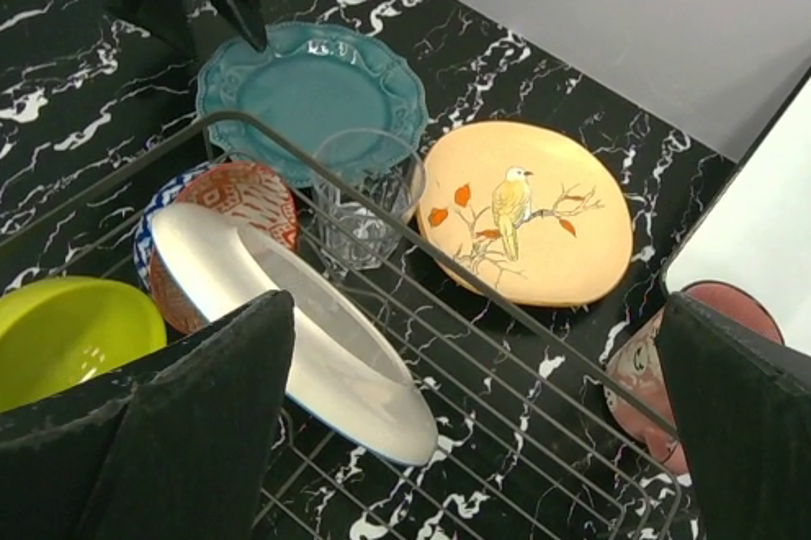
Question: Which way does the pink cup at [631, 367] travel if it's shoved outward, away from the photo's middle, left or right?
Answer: Right

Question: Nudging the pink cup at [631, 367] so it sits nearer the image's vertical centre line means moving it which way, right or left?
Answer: Left

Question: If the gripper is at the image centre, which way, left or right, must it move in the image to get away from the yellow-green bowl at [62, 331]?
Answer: Right

